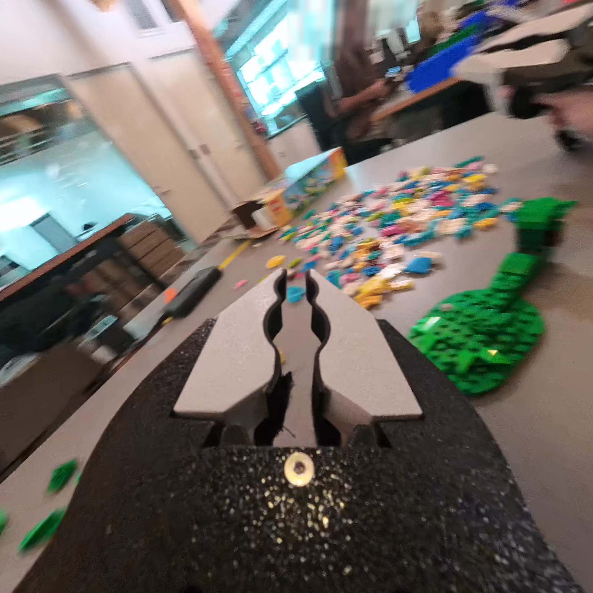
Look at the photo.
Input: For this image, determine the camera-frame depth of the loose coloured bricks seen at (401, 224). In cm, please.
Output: around 32 centimeters
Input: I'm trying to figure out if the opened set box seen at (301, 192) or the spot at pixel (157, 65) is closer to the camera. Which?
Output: the opened set box seen at (301, 192)
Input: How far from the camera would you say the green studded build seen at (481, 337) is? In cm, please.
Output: around 16 centimeters
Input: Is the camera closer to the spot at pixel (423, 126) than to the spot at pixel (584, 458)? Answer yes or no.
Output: no
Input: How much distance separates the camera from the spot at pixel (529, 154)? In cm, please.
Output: around 31 centimeters
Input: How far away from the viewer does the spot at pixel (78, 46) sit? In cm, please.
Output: around 298 centimeters
